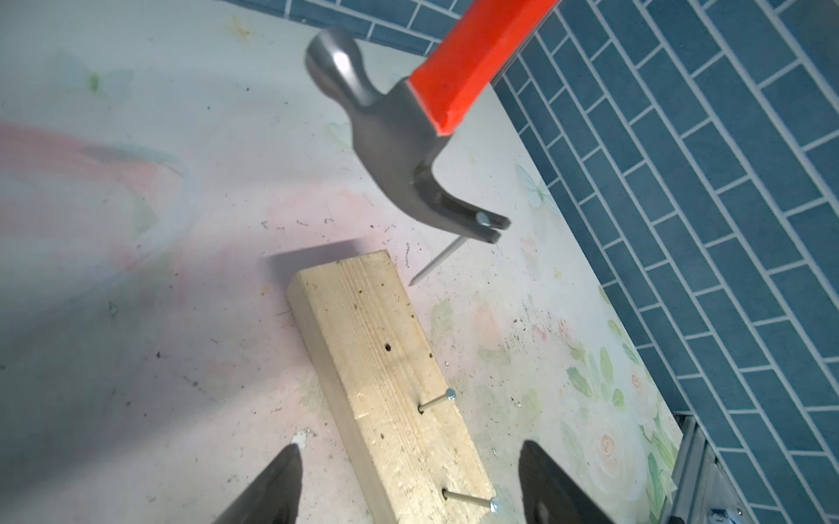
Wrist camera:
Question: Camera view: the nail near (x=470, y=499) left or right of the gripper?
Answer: right

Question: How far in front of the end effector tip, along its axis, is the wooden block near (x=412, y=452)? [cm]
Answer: 6.6 centimetres

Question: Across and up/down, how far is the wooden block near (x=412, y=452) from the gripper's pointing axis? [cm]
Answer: right 0.2 centimetres and down 9.8 centimetres

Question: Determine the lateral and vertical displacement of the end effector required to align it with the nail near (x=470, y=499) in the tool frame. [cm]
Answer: right 4.2 centimetres and down 12.9 centimetres

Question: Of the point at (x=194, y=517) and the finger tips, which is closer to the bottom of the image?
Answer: the point at (x=194, y=517)

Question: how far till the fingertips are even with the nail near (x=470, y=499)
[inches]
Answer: 2.2 inches

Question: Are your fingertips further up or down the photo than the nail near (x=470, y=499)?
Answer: up

